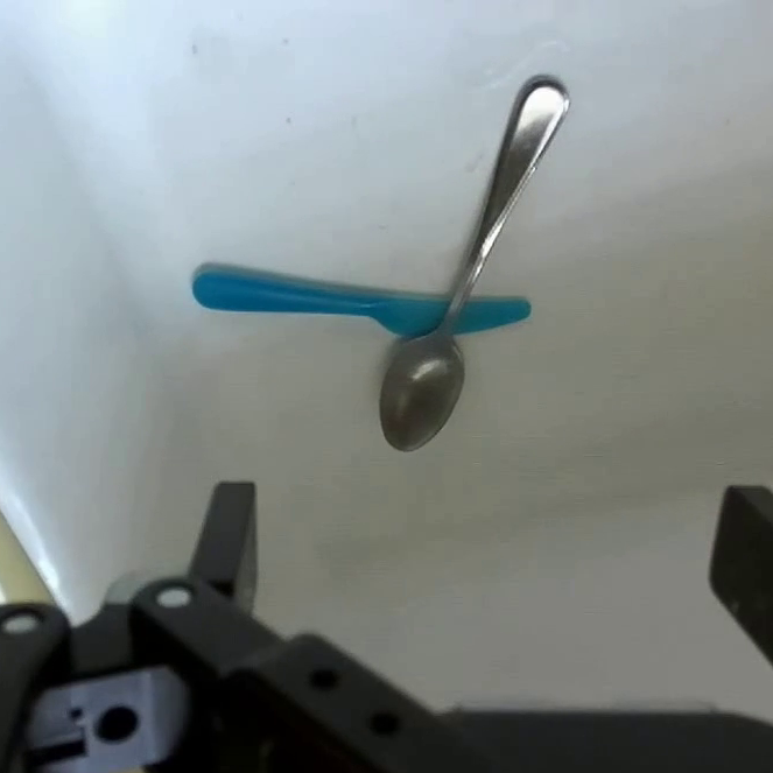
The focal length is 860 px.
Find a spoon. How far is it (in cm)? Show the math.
Position in the image: (424, 374)
Edge pixels: (395, 448), (550, 78)
Apparent size = sqrt((550 - 395)^2 + (448 - 78)^2) = 401 px
Actual size ≈ 20.2 cm
Depth = focal length * actual size / apparent size = 860 * 20.2 / 401 = 43.3 cm
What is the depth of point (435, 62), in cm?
38.7
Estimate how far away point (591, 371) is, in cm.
46.1
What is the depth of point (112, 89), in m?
0.394
